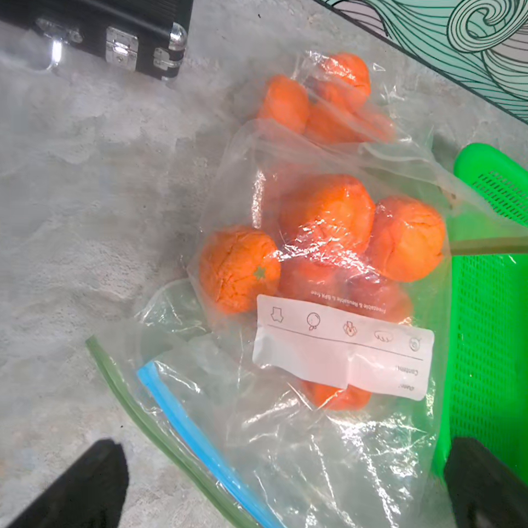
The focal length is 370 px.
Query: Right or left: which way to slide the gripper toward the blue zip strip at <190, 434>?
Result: Going by the photo, left.
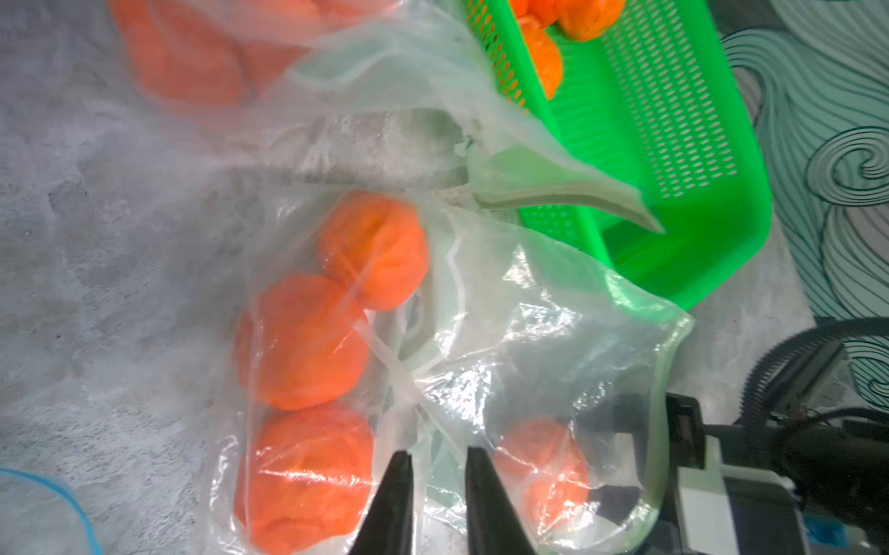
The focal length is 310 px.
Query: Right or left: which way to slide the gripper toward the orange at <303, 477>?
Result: Going by the photo, left.
